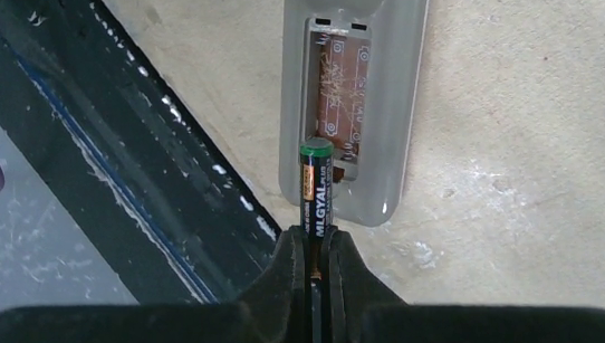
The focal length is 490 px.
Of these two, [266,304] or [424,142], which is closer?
[266,304]

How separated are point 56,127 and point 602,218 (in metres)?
0.26

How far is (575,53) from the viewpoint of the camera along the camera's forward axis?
0.15 meters

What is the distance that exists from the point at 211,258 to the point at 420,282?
0.11 metres

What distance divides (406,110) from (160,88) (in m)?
0.12

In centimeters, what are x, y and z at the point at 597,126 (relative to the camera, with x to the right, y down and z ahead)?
(9.6, -1.4, 15.2)

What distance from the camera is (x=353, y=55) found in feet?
0.52

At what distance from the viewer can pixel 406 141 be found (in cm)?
17.1

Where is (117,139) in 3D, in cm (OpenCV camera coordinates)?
(-9.4, -1.7, 25.2)

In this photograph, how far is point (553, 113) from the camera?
15.7 cm

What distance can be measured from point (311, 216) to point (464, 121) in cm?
7.3

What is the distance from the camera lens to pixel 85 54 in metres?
0.24

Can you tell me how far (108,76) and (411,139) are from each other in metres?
0.15

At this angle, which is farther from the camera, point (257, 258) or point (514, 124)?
point (257, 258)

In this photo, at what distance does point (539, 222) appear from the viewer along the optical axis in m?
0.17

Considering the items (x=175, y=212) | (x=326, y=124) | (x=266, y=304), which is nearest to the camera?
(x=266, y=304)

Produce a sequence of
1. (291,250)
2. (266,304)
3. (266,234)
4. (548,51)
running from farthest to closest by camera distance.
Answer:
(266,234)
(548,51)
(291,250)
(266,304)

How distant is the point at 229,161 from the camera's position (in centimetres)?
22.9

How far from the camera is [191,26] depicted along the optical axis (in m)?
0.21

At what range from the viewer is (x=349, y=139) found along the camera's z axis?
175mm

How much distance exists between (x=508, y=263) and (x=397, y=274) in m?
0.05

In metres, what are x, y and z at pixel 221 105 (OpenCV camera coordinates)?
(-0.036, -0.030, 0.218)

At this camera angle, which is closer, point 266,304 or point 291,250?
point 266,304
